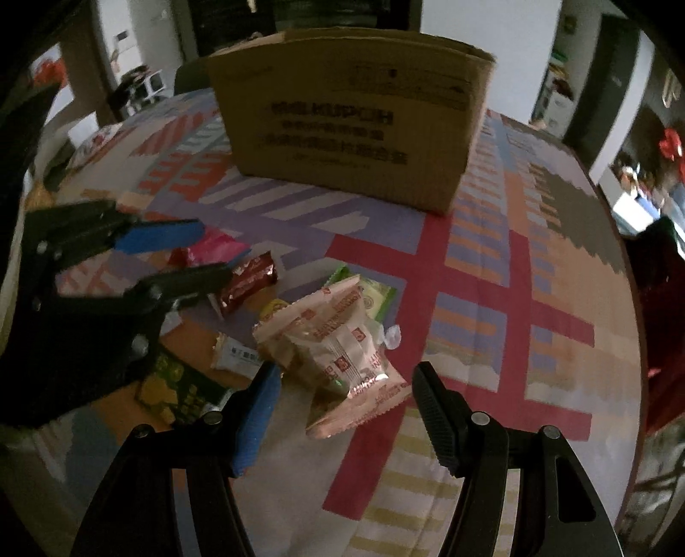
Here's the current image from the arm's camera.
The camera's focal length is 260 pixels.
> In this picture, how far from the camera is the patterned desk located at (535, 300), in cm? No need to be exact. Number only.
19
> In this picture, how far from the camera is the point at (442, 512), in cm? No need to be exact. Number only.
12
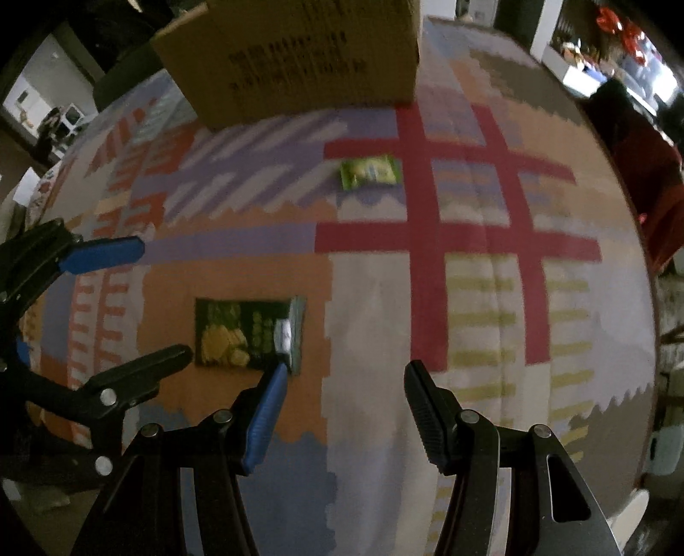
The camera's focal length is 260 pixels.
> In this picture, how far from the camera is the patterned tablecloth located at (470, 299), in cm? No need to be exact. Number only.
17
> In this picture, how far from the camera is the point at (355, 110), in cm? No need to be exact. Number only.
22
